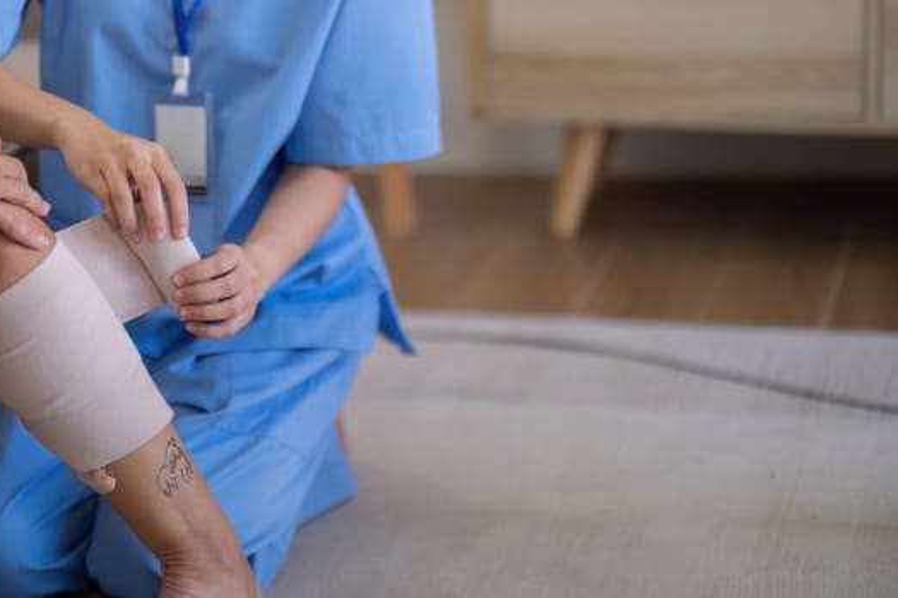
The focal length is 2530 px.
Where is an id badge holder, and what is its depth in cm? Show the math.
Location: (187, 135)
Edge pixels: (170, 91), (202, 193)
Apparent span = sqrt((202 - 170)^2 + (193 - 91)^2) = 107 px
Real span: about 10.5 cm
Distance from the camera = focal length * real span / apparent span = 2530 * 10.5 / 107 = 248.3 cm
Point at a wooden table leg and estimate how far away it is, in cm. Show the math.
Location: (577, 178)
Edge pixels: (560, 238), (592, 125)
Apparent span = sqrt((592 - 560)^2 + (238 - 125)^2) = 117 px
Real span: about 18.4 cm
Distance from the camera = focal length * real span / apparent span = 2530 * 18.4 / 117 = 397.9 cm
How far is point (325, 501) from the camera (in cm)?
267.7
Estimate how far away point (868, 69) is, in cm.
360.9
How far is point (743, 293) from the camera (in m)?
3.535
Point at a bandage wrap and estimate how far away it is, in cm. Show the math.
Location: (74, 356)
Edge pixels: (53, 250), (101, 492)
Apparent span = sqrt((101 - 53)^2 + (492 - 250)^2) = 247 px
Real span: about 21.4 cm
Distance from the camera = focal length * real span / apparent span = 2530 * 21.4 / 247 = 219.2 cm
